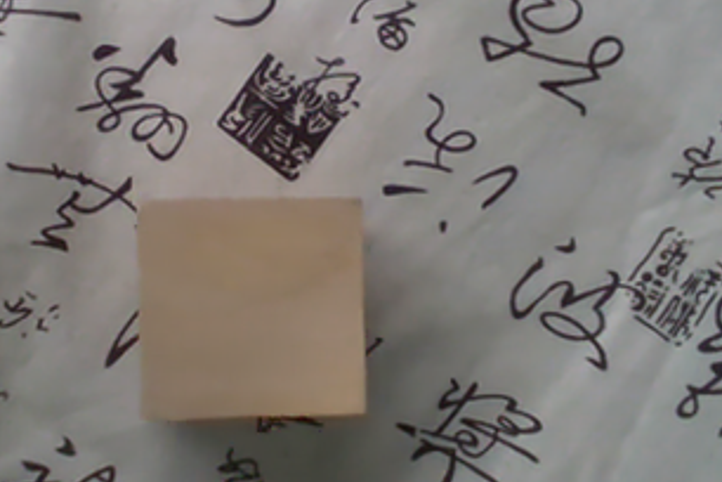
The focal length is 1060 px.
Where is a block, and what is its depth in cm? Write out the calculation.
Position in the image: (251, 261)
Edge pixels: (140, 309), (362, 309)
Apparent size = 362 - 140 = 222 px
Actual size: about 5.9 cm
Distance = focal length * actual size / apparent size = 1060 * 5.9 / 222 = 28.2 cm
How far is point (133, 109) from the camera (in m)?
0.335
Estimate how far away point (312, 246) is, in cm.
28.4
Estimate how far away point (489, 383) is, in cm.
34.5
